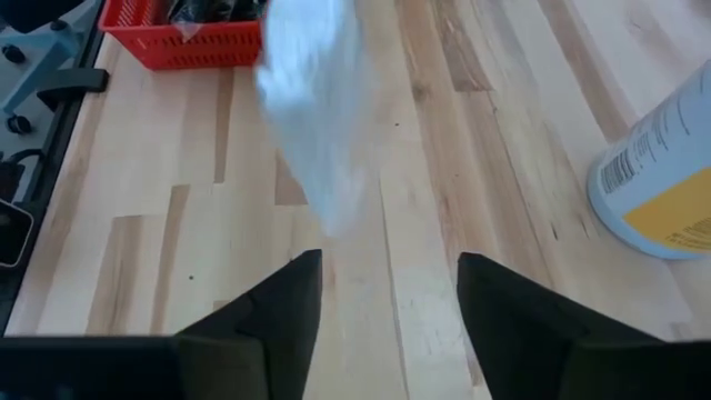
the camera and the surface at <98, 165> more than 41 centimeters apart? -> Nope
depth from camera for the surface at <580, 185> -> 31.6 centimeters
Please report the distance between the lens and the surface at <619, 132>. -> 34.4 centimeters
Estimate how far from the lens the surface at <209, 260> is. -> 27.7 centimeters
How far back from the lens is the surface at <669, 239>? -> 26.2 centimeters
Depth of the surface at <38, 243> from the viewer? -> 27.9 centimeters
